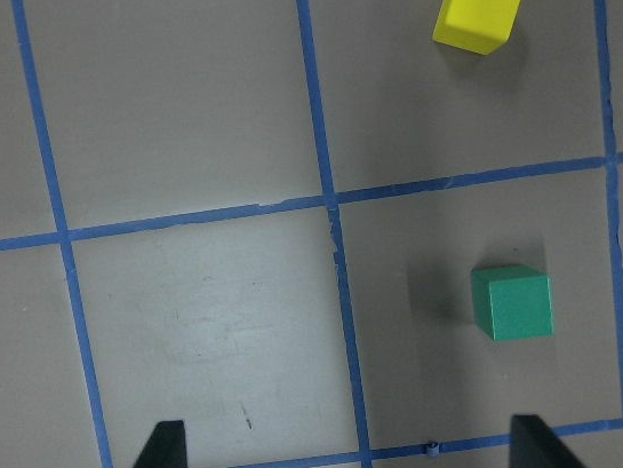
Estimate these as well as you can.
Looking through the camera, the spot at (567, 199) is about 47.0 cm away.
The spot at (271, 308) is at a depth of 49.5 cm.
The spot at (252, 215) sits 48.2 cm from the camera.
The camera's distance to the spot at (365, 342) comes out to 49.8 cm.
